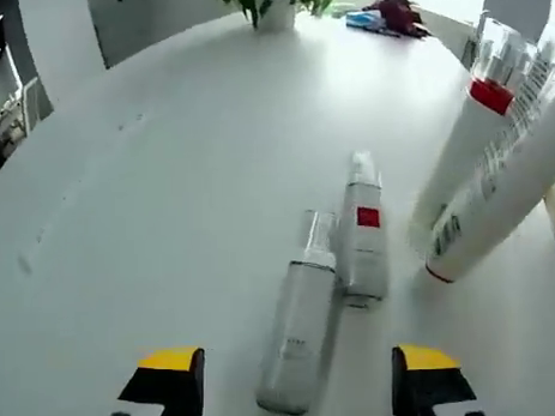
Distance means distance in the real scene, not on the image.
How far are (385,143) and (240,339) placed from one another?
0.239m

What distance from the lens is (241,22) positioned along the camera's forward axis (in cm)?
88.8

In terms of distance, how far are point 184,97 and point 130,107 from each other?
4.67 inches

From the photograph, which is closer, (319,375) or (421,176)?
(319,375)

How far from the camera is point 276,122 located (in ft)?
0.943

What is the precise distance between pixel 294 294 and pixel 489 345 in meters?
0.155

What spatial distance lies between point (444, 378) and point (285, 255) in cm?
13.0

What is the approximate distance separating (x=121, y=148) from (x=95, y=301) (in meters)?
0.214

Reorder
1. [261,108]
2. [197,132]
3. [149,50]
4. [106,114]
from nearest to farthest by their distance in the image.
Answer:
1. [197,132]
2. [261,108]
3. [106,114]
4. [149,50]

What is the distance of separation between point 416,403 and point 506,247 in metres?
0.205

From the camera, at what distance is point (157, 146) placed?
0.917 ft

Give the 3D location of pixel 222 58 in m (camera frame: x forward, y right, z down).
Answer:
(0.496, -0.128, -0.343)

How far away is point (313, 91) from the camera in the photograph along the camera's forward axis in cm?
34.1

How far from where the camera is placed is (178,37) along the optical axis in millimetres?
831

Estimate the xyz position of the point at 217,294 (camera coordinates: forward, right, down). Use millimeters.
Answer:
(161, -41, 58)

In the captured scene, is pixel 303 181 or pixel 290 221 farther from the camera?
pixel 303 181

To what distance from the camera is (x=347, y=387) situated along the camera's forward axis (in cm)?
11.7

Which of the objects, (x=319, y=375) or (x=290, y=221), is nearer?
(x=319, y=375)

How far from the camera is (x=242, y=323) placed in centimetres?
14.8

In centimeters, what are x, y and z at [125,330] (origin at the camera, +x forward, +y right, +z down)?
(14.5, -11.4, 8.5)

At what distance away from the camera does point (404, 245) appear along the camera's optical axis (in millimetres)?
176

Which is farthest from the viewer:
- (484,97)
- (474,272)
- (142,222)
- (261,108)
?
(261,108)

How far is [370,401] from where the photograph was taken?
10.9 cm
